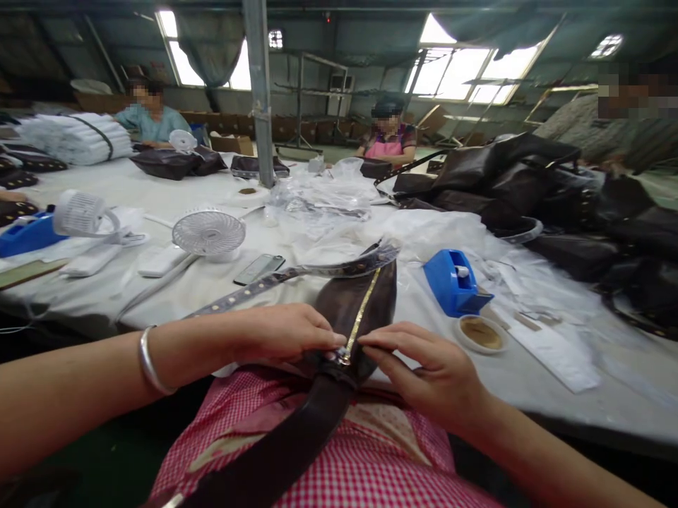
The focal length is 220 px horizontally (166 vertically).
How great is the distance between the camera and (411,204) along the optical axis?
99.3 centimetres

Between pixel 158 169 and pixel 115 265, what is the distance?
931mm

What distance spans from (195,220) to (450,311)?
0.69 metres

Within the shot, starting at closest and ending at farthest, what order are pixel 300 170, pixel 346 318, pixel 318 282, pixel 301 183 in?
pixel 346 318
pixel 318 282
pixel 301 183
pixel 300 170

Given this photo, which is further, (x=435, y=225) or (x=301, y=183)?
(x=301, y=183)

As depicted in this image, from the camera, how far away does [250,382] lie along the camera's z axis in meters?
0.41

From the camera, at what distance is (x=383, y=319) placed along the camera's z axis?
341 millimetres

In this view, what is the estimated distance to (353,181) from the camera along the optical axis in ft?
3.58

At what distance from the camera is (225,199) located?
0.99 metres

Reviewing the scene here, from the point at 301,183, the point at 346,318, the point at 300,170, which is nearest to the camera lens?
the point at 346,318

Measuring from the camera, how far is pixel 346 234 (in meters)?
0.79

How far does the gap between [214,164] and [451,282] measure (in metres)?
1.43

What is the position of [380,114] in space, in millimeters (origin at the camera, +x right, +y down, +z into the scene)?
(278, -1295, 1588)

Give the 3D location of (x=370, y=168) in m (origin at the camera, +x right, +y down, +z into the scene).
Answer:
(0.193, -0.721, 1.436)

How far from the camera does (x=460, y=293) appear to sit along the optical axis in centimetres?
56.4

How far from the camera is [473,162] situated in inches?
39.47

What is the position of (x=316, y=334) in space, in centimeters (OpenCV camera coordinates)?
(-2.3, 10.3, 20.8)

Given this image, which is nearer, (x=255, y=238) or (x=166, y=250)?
(x=166, y=250)

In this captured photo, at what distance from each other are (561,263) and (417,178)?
732mm

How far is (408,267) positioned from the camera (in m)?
0.68

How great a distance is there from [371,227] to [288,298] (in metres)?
0.45

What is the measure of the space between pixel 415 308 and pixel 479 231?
0.39 metres
